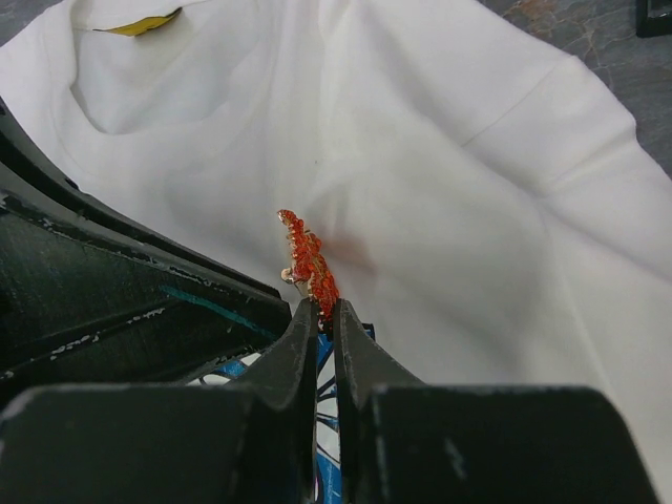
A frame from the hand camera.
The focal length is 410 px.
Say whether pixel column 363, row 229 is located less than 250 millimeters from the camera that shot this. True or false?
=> true
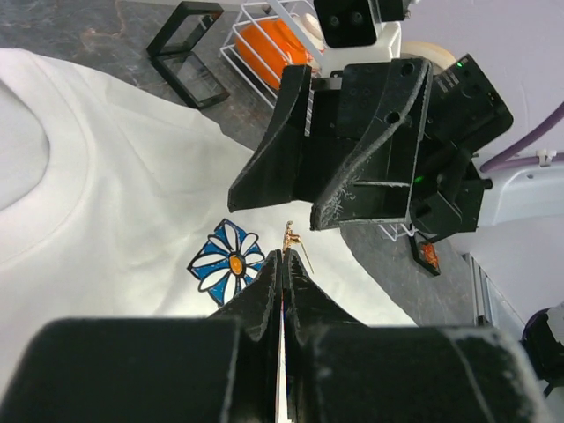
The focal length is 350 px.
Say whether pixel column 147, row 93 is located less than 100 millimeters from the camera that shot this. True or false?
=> false
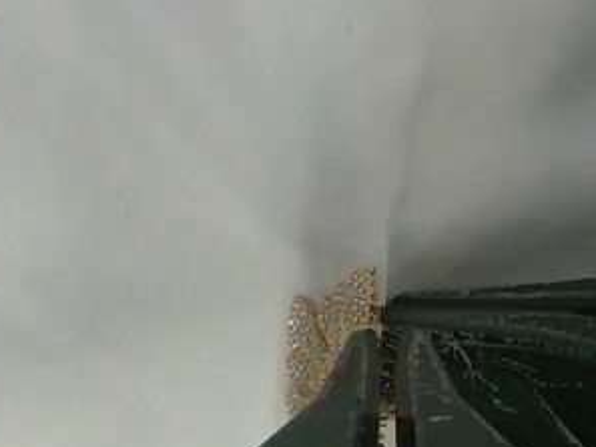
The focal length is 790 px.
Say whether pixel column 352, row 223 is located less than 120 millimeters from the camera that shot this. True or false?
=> false
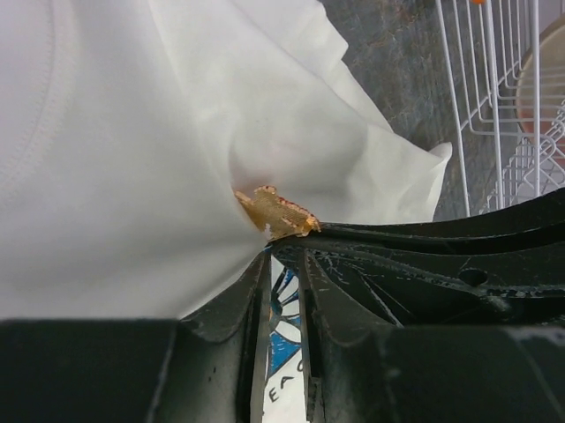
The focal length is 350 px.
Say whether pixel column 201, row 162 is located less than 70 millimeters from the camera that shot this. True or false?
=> false
